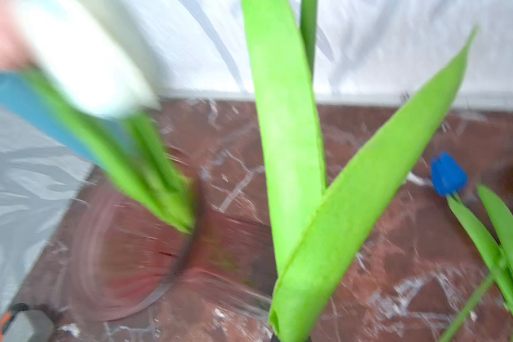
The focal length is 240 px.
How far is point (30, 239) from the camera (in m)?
0.574
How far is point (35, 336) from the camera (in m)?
0.404
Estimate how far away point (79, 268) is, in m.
0.467
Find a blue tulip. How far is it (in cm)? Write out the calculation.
Pixel: (449, 178)
Edge pixels: (433, 160), (457, 191)
Size in the image = sqrt((457 - 433)^2 + (191 - 160)^2) = 39 px
Real size ≈ 4.2 cm
Depth = focal length * real size / size in the image = 240 * 4.2 / 39 = 25.8 cm
